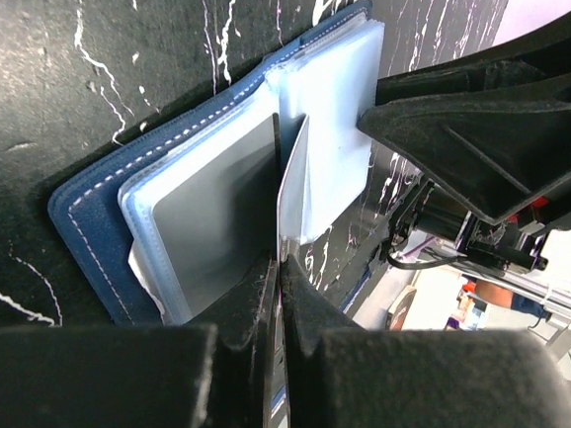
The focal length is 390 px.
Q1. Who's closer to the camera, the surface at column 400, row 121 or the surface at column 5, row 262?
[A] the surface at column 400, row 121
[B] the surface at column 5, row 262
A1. [B] the surface at column 5, row 262

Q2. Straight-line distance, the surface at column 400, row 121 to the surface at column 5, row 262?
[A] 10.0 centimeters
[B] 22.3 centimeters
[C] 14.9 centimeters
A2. [C] 14.9 centimeters

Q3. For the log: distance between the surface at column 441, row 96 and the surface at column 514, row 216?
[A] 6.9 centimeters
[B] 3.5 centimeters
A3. [A] 6.9 centimeters

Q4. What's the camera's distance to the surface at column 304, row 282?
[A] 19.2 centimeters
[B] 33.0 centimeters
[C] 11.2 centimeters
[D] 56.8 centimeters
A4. [C] 11.2 centimeters

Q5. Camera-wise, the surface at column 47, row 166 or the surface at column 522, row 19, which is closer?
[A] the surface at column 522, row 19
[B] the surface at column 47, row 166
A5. [B] the surface at column 47, row 166

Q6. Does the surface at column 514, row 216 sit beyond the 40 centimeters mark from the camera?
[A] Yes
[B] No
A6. [B] No

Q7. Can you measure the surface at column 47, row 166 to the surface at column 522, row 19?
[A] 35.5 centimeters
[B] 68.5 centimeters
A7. [B] 68.5 centimeters

